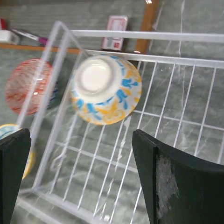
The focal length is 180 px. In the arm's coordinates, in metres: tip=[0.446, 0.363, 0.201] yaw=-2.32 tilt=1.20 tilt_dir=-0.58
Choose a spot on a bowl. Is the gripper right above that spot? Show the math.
Bowl: at (106, 88)
Spot straight below the gripper: (129, 148)
Gap right in the image ≈ -0.007 m
Gap up in the image ≈ 0.074 m
Image right, in the arm's axes = (cos(yaw), sin(yaw)) = (cos(-2.32), sin(-2.32)) = (-0.681, -0.732)
Image up, in the arm's axes = (-sin(yaw), cos(yaw)) = (0.732, -0.681)
Move = gap right · image right + gap up · image up = -0.007 · (-0.681, -0.732) + 0.074 · (0.732, -0.681) = (0.059, -0.045) m
Goal = tip + move = (0.446, 0.363) + (0.059, -0.045) = (0.505, 0.318) m
Length of the move = √(0.059² + (-0.045)²) = 0.074 m
Lined up (within 0.02 m)? 0.074 ≥ 0.02, so no
